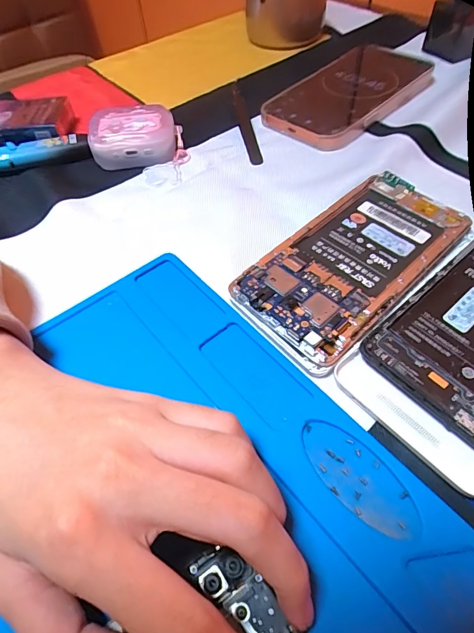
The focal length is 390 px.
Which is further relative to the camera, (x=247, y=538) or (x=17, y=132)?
(x=17, y=132)

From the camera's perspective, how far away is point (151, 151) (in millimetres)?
297

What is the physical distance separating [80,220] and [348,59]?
0.309m

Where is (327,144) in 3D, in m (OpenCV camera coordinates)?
(0.071, -0.135, 0.305)

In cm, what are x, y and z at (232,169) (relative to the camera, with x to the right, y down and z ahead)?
(-0.3, -11.2, 29.6)

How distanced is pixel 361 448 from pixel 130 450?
98 mm

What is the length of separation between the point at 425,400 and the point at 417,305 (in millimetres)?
52

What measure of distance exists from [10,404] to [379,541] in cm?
14.9

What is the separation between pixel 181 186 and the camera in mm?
285

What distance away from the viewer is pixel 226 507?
0.112 metres

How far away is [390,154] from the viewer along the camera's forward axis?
0.284 meters

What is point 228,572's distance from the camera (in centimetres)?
13.7

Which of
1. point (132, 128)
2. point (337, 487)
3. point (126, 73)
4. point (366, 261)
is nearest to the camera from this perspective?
point (337, 487)

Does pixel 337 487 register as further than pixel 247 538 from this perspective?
Yes

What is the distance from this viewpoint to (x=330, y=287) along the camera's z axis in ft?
0.665

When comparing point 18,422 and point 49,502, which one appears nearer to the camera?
point 49,502

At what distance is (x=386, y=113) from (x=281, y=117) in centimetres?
8.9

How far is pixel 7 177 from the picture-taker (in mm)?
307

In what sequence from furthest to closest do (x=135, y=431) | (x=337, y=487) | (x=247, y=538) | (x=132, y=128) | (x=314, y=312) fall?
1. (x=132, y=128)
2. (x=314, y=312)
3. (x=337, y=487)
4. (x=135, y=431)
5. (x=247, y=538)

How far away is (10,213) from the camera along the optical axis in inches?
10.97

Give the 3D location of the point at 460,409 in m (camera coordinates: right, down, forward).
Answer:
(0.095, 0.040, 0.165)

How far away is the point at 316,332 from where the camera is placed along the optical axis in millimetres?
187
